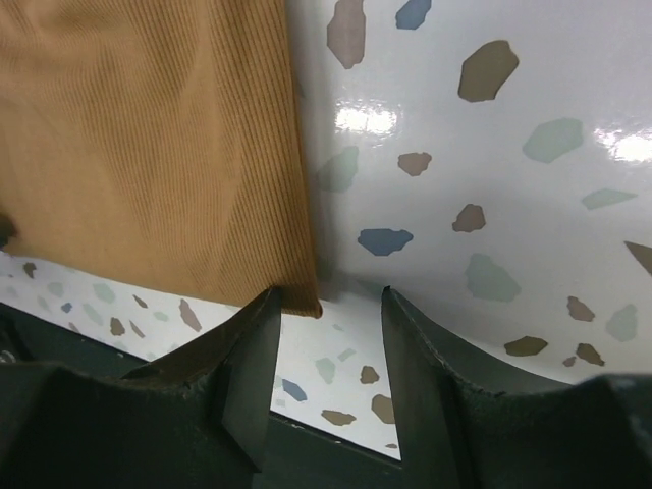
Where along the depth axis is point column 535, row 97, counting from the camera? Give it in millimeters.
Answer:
100 millimeters
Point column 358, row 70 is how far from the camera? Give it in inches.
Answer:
4.5 inches
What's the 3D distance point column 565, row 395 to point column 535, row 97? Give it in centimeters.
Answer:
8.6 centimeters
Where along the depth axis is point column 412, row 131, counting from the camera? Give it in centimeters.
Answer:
11.7 centimeters
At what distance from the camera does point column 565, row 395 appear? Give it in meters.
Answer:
0.038 meters
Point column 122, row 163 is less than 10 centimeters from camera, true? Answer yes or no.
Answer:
no
